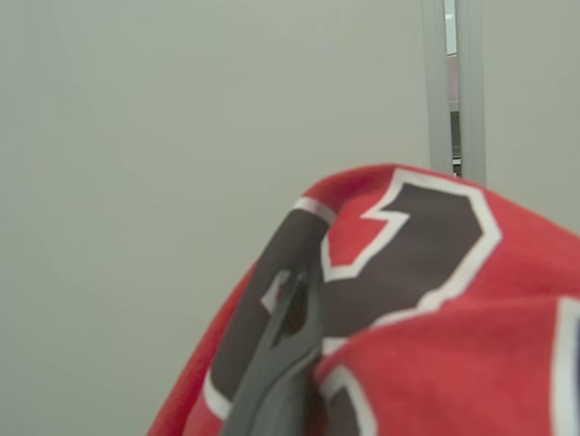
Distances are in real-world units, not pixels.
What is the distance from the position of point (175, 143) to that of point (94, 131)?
0.13m

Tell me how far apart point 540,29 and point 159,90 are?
57.0 cm

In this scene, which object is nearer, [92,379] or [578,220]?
[578,220]

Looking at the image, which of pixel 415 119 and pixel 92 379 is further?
pixel 92 379

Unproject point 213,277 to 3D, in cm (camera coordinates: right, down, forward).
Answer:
(-12.4, 9.7, 80.4)

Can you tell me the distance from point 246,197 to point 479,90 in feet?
1.26

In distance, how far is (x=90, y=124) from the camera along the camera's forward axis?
79.8 centimetres

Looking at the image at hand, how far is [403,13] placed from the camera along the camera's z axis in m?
0.72

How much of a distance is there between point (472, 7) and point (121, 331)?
0.75 meters

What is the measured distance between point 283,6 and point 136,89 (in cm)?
26.0

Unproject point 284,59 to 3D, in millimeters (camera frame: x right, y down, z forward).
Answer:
(-7, -237, 749)

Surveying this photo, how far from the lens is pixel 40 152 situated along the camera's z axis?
0.81m

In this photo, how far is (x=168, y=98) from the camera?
77.8 cm

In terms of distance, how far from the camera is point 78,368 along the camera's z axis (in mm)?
855

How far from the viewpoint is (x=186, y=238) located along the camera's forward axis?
802mm

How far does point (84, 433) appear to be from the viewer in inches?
34.22

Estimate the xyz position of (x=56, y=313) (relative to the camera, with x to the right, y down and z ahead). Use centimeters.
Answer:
(-39.5, 16.3, 84.7)

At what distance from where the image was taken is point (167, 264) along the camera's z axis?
0.81 meters

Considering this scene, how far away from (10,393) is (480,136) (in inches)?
35.51

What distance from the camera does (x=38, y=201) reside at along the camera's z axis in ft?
2.71

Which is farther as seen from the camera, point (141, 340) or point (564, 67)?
point (141, 340)
